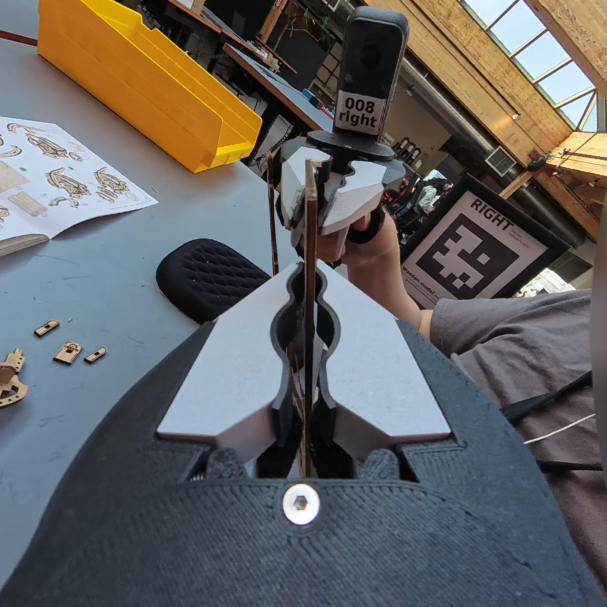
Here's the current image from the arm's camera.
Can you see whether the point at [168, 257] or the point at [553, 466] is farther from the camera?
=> the point at [168, 257]
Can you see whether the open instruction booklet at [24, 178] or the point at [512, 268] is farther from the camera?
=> the point at [512, 268]
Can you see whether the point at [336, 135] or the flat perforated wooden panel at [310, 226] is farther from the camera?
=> the point at [336, 135]
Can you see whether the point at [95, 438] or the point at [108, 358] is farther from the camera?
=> the point at [108, 358]
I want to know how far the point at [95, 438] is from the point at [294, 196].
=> 0.134 m
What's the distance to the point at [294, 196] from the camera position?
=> 0.162 m
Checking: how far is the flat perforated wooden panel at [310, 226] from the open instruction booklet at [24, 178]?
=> 0.297 m
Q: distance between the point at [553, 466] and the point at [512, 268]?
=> 0.529 m
